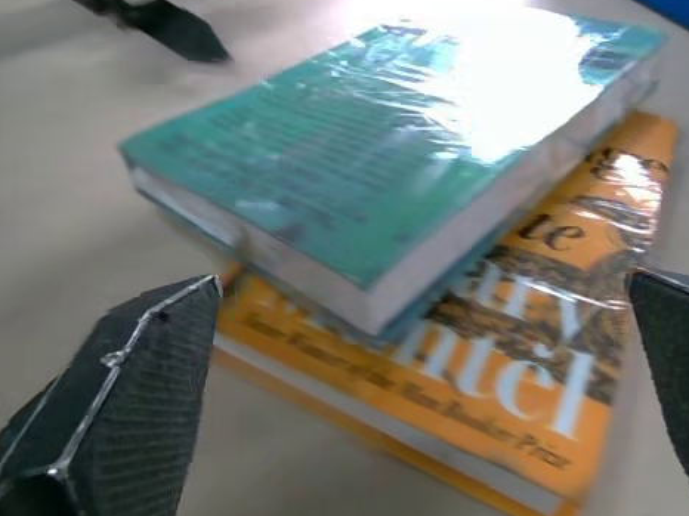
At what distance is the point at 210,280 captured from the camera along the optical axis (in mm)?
99

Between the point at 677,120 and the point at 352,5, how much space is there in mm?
227

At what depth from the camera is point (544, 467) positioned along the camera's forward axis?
159 millimetres

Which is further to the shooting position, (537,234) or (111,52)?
(111,52)

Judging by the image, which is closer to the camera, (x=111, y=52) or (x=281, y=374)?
(x=281, y=374)

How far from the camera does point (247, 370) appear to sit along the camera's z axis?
0.688ft

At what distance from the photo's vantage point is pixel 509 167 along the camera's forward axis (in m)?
0.204

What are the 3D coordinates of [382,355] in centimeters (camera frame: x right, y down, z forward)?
(1.2, 3.1, 18.5)

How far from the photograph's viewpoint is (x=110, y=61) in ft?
1.159

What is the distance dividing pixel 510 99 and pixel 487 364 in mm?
116

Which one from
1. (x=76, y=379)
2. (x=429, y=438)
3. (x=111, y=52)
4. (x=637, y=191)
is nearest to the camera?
(x=76, y=379)

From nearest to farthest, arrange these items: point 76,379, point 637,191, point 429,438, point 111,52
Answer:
point 76,379 < point 429,438 < point 637,191 < point 111,52

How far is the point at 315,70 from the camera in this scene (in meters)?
0.270

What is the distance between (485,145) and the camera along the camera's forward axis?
213 mm

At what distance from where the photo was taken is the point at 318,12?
395 millimetres

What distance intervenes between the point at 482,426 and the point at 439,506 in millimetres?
31

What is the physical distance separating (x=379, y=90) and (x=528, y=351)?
0.424 feet

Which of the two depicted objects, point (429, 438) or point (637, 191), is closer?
point (429, 438)

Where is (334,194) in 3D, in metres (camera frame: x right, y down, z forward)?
(-0.003, -0.022, 0.197)

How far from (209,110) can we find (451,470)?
0.170 metres

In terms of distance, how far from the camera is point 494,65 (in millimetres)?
261

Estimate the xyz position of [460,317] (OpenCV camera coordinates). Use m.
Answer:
(0.039, 0.019, 0.194)

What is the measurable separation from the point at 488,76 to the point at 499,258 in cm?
9.2
